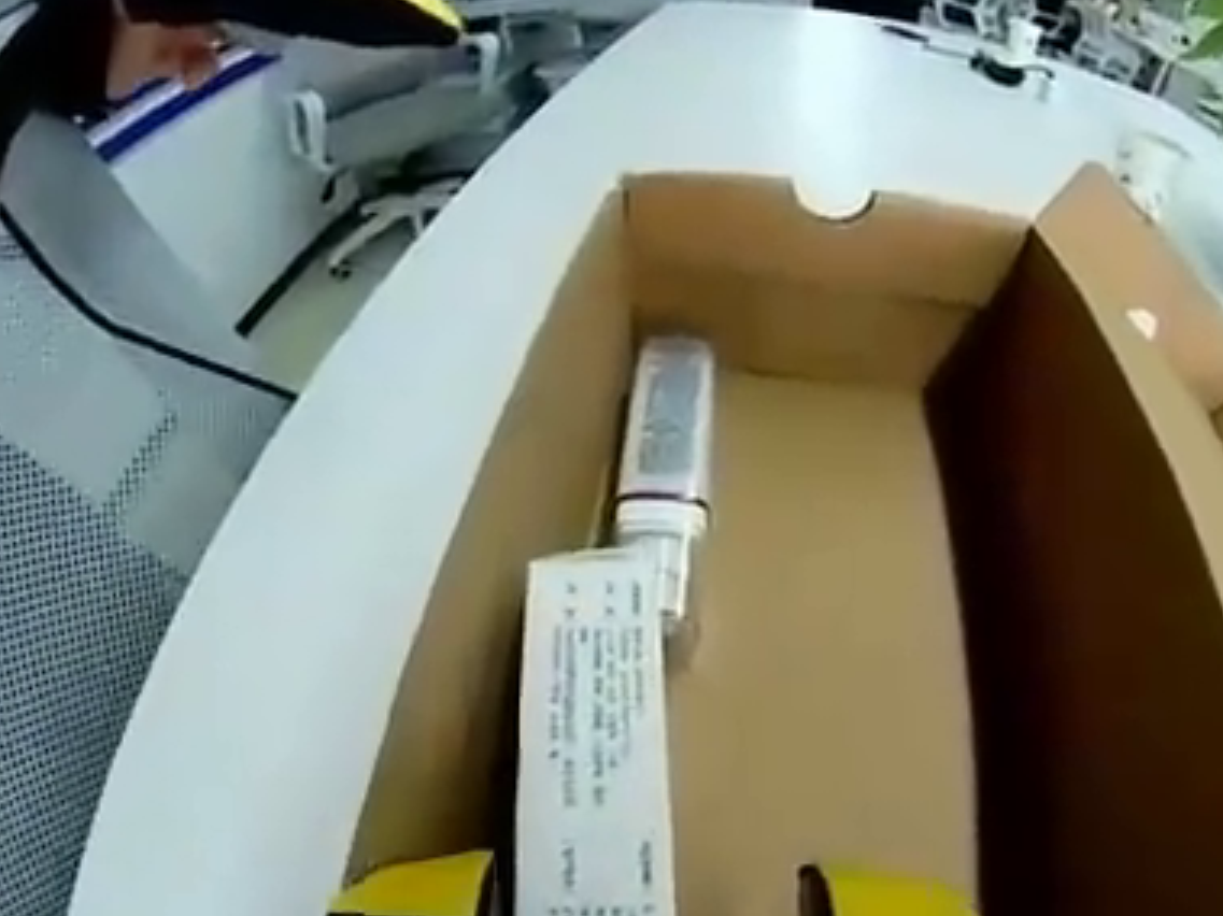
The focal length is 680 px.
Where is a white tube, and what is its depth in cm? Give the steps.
Position in the image: (663, 475)
Edge pixels: (618, 494), (708, 497)
Size in pixels = sqrt((708 - 618)**2 + (497 - 494)**2) = 90 px
True size ~ 2.7 cm
Depth = focal length * true size / size in pixels = 680 * 2.7 / 90 = 20.4 cm
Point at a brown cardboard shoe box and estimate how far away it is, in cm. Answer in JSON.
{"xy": [1005, 666], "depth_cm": 18.9}
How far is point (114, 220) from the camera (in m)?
0.19
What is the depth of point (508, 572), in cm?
14.3
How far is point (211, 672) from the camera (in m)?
0.20
